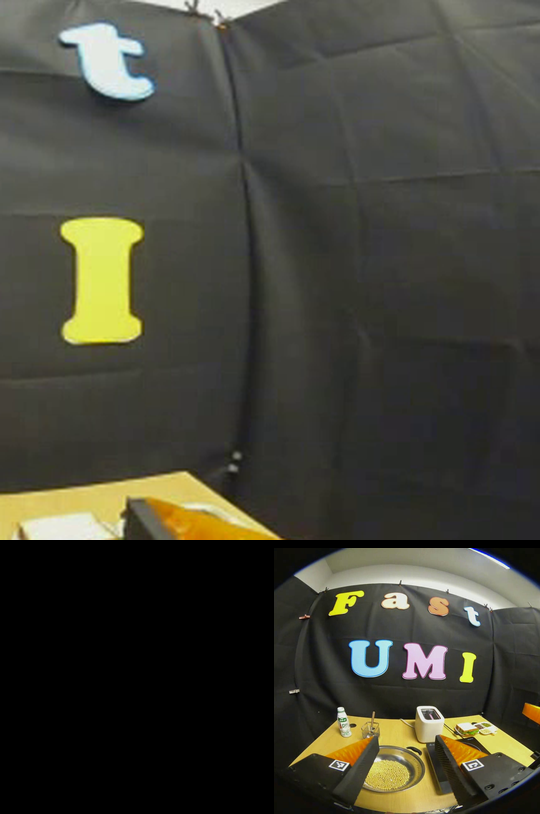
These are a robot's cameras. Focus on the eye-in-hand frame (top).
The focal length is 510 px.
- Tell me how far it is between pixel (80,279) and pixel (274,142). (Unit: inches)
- ~22.7 in.
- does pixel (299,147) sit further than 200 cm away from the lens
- No.
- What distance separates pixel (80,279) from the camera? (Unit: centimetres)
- ~86.5 cm.
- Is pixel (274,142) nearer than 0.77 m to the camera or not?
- No.
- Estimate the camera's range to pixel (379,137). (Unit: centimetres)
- ~99.7 cm.
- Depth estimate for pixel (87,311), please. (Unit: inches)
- ~34.3 in.
